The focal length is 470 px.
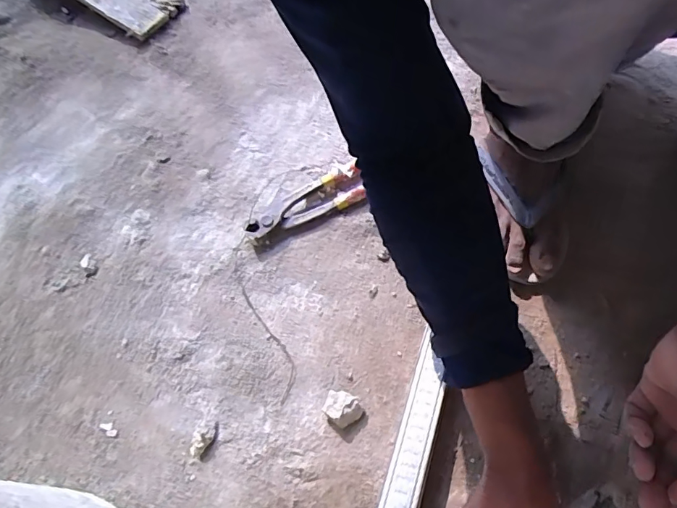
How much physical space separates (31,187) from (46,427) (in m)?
0.29

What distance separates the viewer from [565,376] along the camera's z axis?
420 millimetres

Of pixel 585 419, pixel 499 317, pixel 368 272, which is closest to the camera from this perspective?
pixel 499 317

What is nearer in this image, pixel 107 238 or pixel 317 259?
pixel 317 259

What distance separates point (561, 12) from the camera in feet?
0.57

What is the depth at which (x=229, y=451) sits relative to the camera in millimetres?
450

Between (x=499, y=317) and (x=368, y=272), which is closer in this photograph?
(x=499, y=317)

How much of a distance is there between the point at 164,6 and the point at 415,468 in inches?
26.97

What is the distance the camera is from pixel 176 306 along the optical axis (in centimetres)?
52.5

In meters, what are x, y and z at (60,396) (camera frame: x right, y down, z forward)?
(-0.258, 0.135, 0.504)

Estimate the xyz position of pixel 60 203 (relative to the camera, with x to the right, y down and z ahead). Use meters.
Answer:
(-0.312, -0.059, 0.607)

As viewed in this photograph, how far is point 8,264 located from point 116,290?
0.13 meters

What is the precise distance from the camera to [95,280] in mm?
558

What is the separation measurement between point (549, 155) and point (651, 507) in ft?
0.98

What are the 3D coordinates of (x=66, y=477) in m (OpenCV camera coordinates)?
(-0.234, 0.197, 0.469)

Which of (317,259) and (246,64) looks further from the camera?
(246,64)

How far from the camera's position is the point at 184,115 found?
2.107ft

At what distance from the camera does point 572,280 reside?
45.9 cm

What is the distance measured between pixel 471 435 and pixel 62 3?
0.80 m

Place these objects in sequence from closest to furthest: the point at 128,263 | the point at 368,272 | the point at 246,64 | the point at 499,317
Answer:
1. the point at 499,317
2. the point at 368,272
3. the point at 128,263
4. the point at 246,64

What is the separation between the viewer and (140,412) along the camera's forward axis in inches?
19.04

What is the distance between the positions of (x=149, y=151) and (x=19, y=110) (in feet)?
0.62

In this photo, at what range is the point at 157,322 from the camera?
1.703 feet
